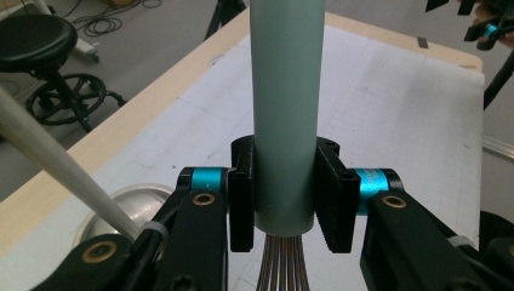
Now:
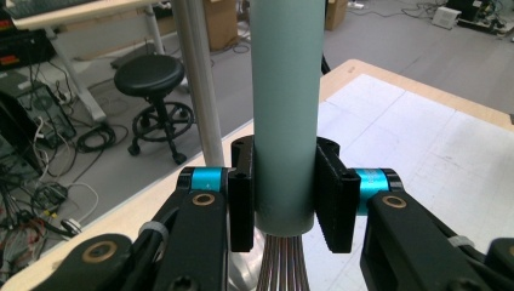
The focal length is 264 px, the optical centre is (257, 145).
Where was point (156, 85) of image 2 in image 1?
[39, 54]
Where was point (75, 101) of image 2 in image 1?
out of view
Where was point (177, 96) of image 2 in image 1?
[80, 66]
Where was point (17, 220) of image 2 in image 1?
out of view
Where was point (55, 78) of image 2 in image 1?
out of view
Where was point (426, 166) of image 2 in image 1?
[345, 101]
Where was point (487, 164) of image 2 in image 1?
[401, 89]
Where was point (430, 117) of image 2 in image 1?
[347, 48]
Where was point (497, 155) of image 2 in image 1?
[408, 79]
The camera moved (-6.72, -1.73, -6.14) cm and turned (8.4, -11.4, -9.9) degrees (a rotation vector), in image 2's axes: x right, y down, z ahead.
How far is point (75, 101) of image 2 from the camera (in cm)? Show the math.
In image 1: out of view, so can't triangulate
Depth ≈ 176.1 cm
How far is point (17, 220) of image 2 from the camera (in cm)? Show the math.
In image 1: out of view, so can't triangulate
Depth ≈ 116.3 cm
